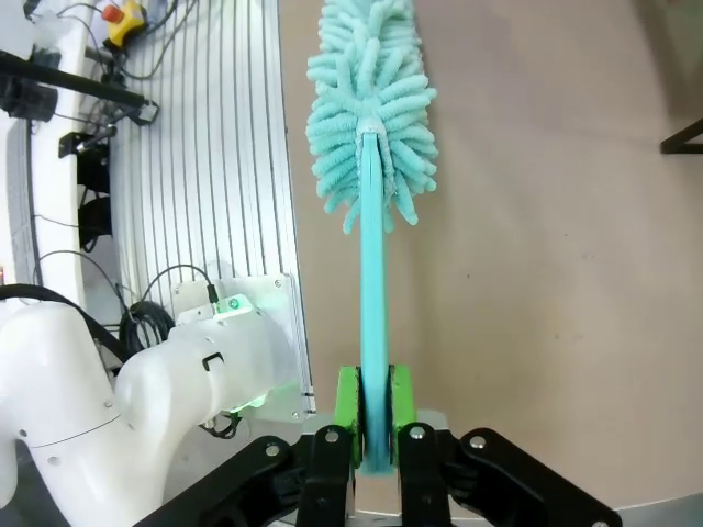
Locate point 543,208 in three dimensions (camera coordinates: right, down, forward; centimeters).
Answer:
(18.2, -6.2, 34.2)

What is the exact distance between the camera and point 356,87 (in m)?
0.189

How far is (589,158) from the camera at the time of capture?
321 millimetres

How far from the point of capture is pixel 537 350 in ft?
1.166

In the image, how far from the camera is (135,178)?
0.686 meters

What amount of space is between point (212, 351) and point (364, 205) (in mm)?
373

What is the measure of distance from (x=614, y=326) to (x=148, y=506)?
0.514 meters

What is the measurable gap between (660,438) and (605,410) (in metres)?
0.088

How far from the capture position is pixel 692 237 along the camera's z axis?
28.8cm

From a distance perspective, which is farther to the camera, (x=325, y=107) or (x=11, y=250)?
(x=11, y=250)

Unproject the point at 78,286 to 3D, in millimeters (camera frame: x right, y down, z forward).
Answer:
(-516, 24, 633)

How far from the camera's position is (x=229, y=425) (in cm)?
68.8

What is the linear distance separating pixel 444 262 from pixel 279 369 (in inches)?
12.80

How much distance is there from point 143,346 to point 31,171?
0.483 metres

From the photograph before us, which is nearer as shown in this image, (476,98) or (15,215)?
(476,98)

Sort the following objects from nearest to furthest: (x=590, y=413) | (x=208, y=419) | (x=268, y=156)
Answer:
(x=590, y=413) < (x=208, y=419) < (x=268, y=156)

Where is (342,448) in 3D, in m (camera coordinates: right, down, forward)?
(-0.002, 0.046, 0.097)

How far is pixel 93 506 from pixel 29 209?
2.290 ft

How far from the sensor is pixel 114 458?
0.303 m

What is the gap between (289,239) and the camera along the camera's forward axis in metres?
0.579

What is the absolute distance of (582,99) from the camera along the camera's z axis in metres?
0.315

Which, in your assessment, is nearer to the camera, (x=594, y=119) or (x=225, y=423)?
(x=594, y=119)

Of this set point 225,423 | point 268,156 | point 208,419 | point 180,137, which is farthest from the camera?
point 225,423
